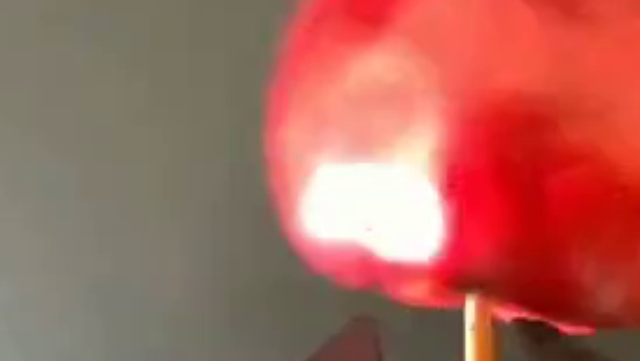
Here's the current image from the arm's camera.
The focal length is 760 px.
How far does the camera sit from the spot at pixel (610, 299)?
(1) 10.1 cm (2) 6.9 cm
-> (1)
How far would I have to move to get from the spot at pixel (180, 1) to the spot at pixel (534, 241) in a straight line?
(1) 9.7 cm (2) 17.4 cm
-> (1)
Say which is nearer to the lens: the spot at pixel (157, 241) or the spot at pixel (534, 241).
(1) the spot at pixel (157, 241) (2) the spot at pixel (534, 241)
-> (2)
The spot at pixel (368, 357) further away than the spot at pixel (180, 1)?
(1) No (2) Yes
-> (1)
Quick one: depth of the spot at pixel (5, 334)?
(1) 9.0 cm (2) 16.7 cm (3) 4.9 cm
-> (2)
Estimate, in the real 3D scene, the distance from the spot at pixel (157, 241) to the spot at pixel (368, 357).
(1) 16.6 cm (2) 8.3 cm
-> (2)
